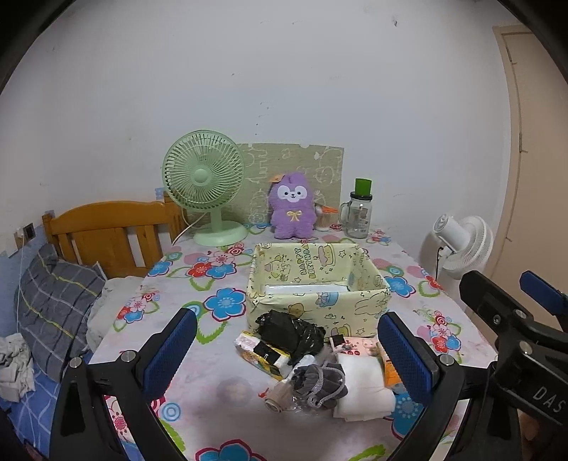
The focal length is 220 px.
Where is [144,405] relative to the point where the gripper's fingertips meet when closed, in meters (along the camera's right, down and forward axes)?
(-0.042, 0.012, -0.089)

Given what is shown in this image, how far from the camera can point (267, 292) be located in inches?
15.94

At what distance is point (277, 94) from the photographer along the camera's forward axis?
1.928ft

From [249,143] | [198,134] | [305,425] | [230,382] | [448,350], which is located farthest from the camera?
[249,143]

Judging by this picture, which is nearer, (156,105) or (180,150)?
(180,150)

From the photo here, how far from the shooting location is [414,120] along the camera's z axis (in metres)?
0.634

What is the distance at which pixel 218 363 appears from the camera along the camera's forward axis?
0.267m

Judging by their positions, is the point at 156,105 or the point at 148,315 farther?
the point at 156,105

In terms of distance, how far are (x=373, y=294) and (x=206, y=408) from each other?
0.260 metres

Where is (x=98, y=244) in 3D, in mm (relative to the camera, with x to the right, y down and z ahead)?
(-840, -15, 711)

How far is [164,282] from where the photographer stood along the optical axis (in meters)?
0.430

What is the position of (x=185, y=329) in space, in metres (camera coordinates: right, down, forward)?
(-0.049, 0.040, 0.092)

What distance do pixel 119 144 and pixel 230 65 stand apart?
50.4 centimetres

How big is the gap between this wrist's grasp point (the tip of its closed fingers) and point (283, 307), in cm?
14.0

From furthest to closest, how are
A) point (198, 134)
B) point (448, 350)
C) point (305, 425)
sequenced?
point (198, 134), point (448, 350), point (305, 425)

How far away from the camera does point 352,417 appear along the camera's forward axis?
0.184m

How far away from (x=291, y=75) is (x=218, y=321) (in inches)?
29.20

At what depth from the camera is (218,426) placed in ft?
0.590

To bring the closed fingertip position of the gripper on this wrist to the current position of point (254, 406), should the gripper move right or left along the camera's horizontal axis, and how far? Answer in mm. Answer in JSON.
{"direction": "left", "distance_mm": 38}

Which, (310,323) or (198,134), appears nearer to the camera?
(310,323)

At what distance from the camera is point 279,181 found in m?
0.676

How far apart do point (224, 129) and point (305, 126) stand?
26.6 centimetres

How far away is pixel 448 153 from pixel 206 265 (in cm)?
102.4

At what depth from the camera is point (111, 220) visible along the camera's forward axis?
67.7 cm

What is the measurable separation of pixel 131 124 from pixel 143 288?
62.3 centimetres

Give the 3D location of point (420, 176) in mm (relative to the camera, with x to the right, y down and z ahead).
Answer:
(544, -289, 735)

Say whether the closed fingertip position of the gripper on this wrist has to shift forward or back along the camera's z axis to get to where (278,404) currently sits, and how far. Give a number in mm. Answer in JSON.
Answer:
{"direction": "forward", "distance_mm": 65}
